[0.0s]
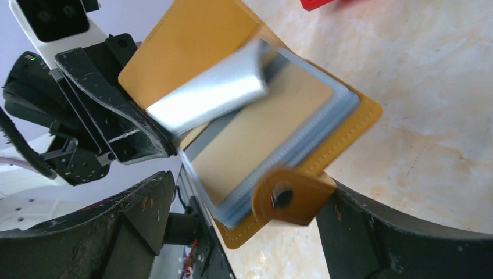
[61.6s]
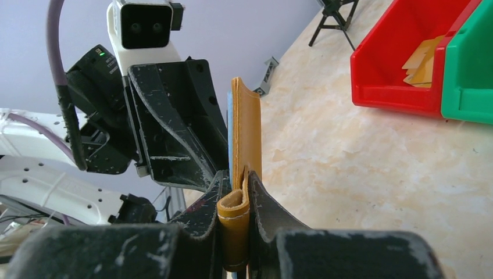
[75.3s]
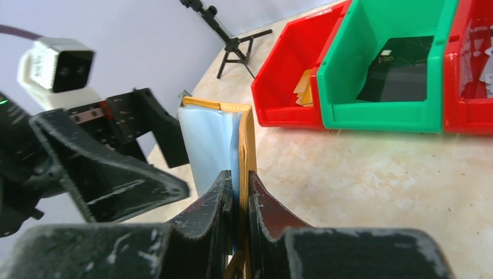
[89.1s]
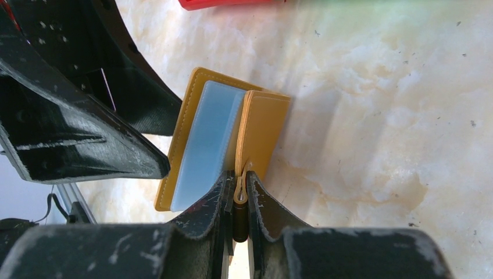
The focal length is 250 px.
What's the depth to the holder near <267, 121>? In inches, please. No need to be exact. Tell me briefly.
6 inches from the camera.
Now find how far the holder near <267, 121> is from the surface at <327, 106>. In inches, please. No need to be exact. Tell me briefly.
It comes to 2 inches.
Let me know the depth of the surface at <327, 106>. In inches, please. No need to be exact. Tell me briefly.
About 7 inches.
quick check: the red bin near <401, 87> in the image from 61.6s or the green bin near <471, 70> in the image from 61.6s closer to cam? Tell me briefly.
Pretty sure it's the green bin.
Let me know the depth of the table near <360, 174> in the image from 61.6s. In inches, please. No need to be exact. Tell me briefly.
Roughly 12 inches from the viewpoint.
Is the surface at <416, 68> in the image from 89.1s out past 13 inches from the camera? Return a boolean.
False
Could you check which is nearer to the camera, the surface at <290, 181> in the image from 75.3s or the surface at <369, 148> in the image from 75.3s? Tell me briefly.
Closer: the surface at <369, 148> in the image from 75.3s
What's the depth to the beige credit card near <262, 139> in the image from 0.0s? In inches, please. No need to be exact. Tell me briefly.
It's roughly 5 inches from the lens.
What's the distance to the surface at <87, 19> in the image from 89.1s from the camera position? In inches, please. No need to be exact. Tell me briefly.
It's 6 inches away.
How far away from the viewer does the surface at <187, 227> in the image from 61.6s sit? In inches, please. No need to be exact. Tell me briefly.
It's roughly 3 inches from the lens.
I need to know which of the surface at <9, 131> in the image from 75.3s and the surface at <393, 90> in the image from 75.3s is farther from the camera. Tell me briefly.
Looks like the surface at <393, 90> in the image from 75.3s.
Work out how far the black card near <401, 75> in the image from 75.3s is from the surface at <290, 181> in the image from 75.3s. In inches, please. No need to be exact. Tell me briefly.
Straight line: 8 inches.
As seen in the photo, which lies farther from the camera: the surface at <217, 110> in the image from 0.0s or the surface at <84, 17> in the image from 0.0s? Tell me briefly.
The surface at <84, 17> in the image from 0.0s is farther.
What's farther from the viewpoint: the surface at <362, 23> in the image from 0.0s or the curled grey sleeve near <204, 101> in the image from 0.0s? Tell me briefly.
I'd go with the surface at <362, 23> in the image from 0.0s.
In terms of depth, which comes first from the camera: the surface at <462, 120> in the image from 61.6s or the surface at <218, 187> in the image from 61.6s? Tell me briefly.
The closer one is the surface at <218, 187> in the image from 61.6s.
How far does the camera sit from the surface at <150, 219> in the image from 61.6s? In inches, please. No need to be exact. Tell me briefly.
Somewhere near 20 inches.
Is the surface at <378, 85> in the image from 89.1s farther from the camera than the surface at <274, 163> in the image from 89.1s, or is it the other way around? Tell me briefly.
It would be the surface at <274, 163> in the image from 89.1s.
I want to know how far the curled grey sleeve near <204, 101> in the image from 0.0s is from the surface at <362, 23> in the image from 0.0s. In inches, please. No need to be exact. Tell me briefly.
Looks like 8 inches.
